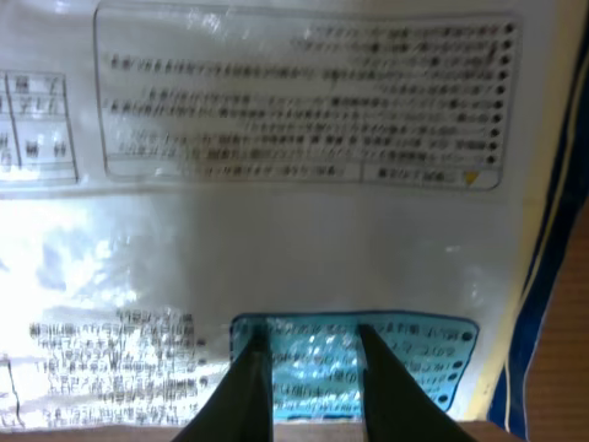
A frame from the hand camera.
closer to camera: point column 372, row 120 or point column 531, row 389? Reply in plain English. When point column 372, row 120 and point column 531, row 389 are compared by distance to the camera, the closer is point column 372, row 120.
How far off is the packet at column 281, row 184 from whoever took this picture (centimeters)? Reply in plain English. The packet at column 281, row 184 is at a depth of 10.8cm.
Is point column 225, row 194 farther from the camera than point column 259, row 352, or is it the other way around? Reply in plain English. Of point column 225, row 194 and point column 259, row 352, the one farther from the camera is point column 225, row 194.
How far off is point column 182, row 298 from whoever took this picture (centimeters)? Reply in plain English. Point column 182, row 298 sits 11.1cm from the camera.
Depth to point column 395, row 109, please. [centimeters] Reply in plain English. From the lens, point column 395, row 109 is about 10.4cm away.
Say the depth of point column 101, row 260. [centimeters] Reply in plain English. The depth of point column 101, row 260 is 10.9cm.
